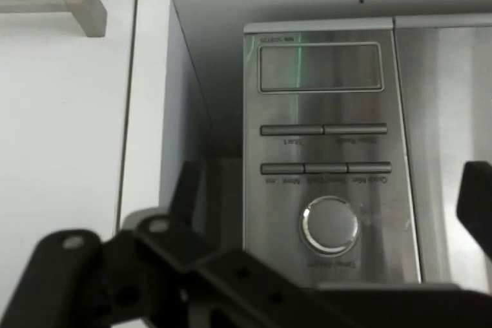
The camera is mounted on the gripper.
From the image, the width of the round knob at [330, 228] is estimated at 2.7 cm.
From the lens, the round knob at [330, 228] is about 22.6 cm away.
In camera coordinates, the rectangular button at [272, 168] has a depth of 24.9 cm.
